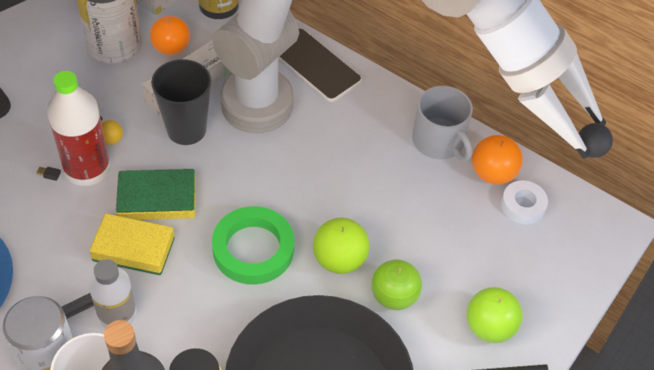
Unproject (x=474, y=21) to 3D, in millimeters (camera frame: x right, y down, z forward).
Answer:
(156, -172, 1056)

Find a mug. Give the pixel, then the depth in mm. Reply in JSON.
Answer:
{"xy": [445, 113], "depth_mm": 1559}

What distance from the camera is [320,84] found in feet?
5.230

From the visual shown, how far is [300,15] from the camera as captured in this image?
2045 mm

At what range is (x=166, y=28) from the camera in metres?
1.584

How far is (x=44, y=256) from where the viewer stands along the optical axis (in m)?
1.397

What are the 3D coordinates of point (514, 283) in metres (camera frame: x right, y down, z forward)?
(0.262, 0.138, 1.405)

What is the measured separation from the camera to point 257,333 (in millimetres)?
1309

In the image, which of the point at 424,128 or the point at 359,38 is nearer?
the point at 424,128

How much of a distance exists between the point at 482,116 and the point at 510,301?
661 millimetres

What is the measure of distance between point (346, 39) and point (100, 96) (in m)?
0.605

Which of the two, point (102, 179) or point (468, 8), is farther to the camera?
point (102, 179)

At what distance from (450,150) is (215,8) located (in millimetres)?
466

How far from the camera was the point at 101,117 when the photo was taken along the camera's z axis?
5.060 feet

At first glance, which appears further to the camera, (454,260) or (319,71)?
(319,71)

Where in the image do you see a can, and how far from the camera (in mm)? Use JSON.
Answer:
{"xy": [35, 331], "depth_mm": 1208}

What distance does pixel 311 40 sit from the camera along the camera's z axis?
1.649m

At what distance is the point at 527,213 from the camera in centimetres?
145.3

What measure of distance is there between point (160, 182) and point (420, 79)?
0.683 meters
